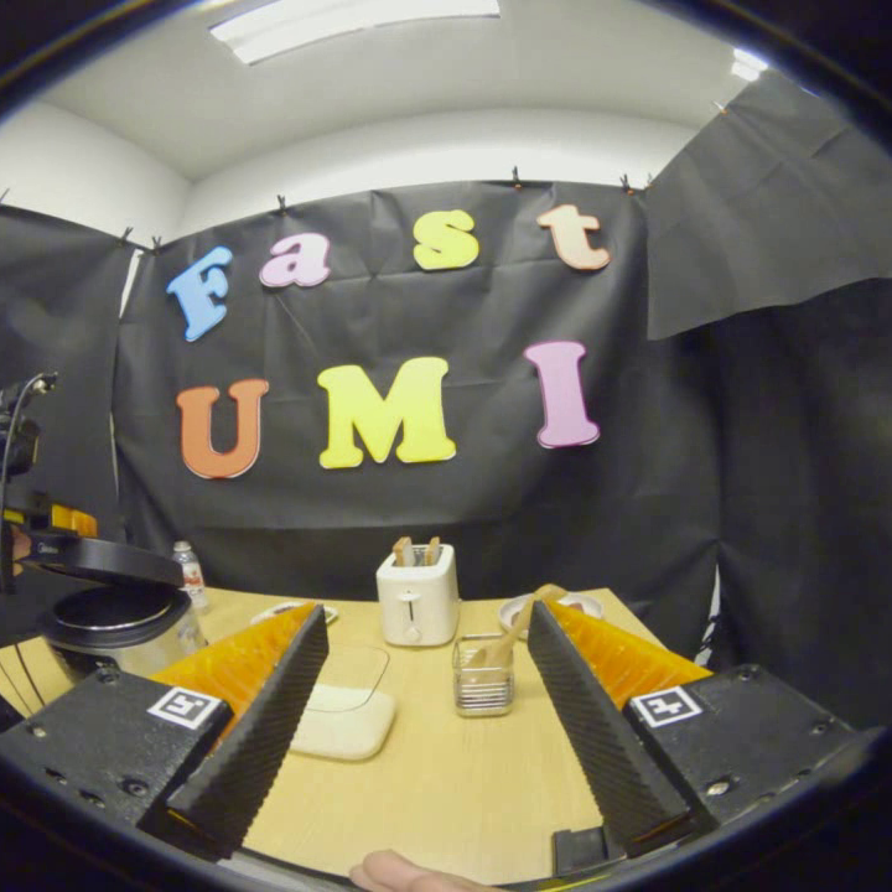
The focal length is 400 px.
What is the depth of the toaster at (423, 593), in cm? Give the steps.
Real size ≈ 13.9 cm
Edge pixels: (377, 598), (458, 591)
Size in pixels = √((458 − 377)² + (598 − 591)²) = 81 px
Depth = focal length × real size / size in pixels = 400 × 13.9 / 81 = 68.6 cm
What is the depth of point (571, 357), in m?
0.977
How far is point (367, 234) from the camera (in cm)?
106.7
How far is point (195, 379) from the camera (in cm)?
107.7
